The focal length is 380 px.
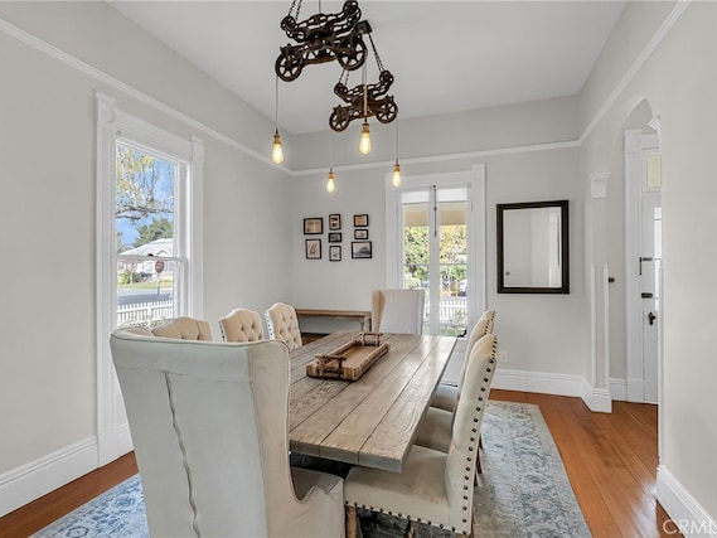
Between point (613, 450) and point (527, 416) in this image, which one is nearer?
point (613, 450)

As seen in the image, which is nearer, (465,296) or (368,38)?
(368,38)

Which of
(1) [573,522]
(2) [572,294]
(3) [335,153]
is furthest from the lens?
(3) [335,153]

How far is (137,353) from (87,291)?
5.59 feet

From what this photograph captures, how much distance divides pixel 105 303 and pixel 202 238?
1.04 m

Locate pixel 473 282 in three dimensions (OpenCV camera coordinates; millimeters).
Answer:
(1275, 155, 4245)

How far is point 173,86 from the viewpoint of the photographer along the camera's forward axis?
3071 mm

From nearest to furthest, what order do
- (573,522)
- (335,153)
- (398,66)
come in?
(573,522) < (398,66) < (335,153)

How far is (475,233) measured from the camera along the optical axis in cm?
423

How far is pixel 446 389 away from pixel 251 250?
2.54m

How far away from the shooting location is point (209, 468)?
1118 mm

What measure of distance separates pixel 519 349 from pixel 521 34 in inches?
116

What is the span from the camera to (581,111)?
382cm

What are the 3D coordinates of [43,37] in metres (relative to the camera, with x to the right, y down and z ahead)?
(-1.83, -1.35, 2.14)

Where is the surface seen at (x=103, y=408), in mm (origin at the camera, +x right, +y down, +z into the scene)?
(-1711, 940, 2489)

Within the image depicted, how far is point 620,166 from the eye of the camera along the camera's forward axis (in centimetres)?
373

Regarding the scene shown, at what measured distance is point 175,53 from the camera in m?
3.09

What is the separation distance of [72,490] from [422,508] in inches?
83.4

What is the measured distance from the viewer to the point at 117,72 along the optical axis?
2592 mm

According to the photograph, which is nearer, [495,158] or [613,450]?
[613,450]

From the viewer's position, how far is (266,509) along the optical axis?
109 cm

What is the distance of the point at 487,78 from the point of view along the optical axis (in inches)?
142

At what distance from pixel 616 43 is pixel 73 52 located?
370cm
